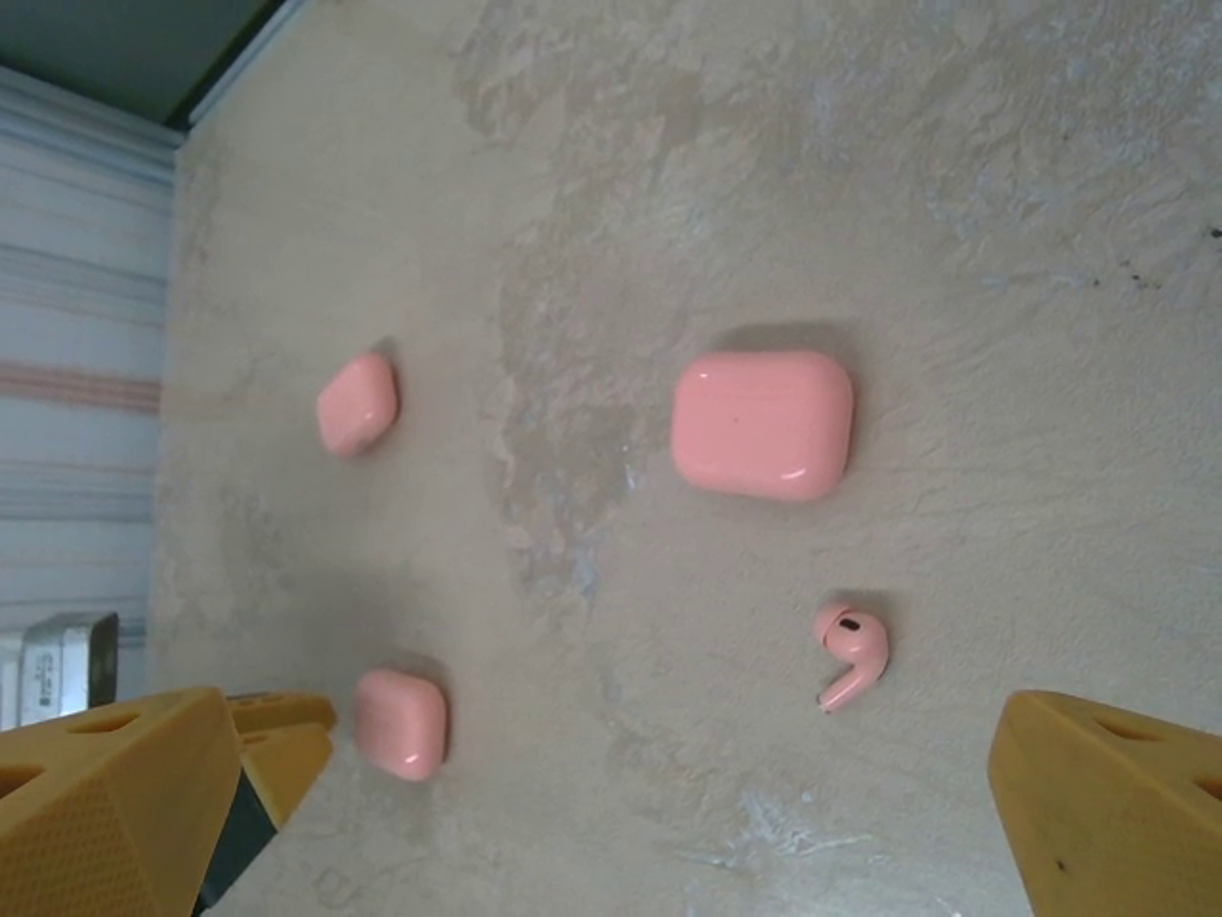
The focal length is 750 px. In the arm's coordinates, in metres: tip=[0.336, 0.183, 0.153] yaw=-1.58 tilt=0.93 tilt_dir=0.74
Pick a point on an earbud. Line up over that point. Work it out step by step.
Earbud: pixel (850, 635)
Going straight down, the gripper lands at: (979, 648)
Error right in the image ≈ -0.028 m
Error up in the image ≈ 0.003 m
Image right, in the arm's axes = (cos(yaw), sin(yaw)) = (cos(-1.58), sin(-1.58)) = (-0.009, -1.000)
Image up, in the arm's axes = (-sin(yaw), cos(yaw)) = (1.000, -0.009)
Move = error right × image right + error up × image up = -0.028 × (-0.009, -1.000) + 0.003 × (1.000, -0.009) = (0.003, 0.028) m
Goal = tip + move = (0.336, 0.183) + (0.003, 0.028) = (0.339, 0.211) m
Distance to move = √(0.003² + 0.028²) = 0.028 m
Lined up already (within 0.02 m)? 0.028 ≥ 0.02, so no
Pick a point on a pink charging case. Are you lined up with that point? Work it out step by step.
Pink charging case: pixel (760, 421)
Going straight down, the gripper lands at: (979, 648)
Error right in the image ≈ -0.050 m
Error up in the image ≈ 0.064 m
Image right, in the arm's axes = (cos(yaw), sin(yaw)) = (cos(-1.58), sin(-1.58)) = (-0.009, -1.000)
Image up, in the arm's axes = (-sin(yaw), cos(yaw)) = (1.000, -0.009)
Move = error right × image right + error up × image up = -0.050 × (-0.009, -1.000) + 0.064 × (1.000, -0.009) = (0.064, 0.049) m
Goal = tip + move = (0.336, 0.183) + (0.064, 0.049) = (0.400, 0.232) m
Distance to move = √(0.064² + 0.049²) = 0.081 m
Lined up (within 0.02 m)? 0.081 ≥ 0.02, so no
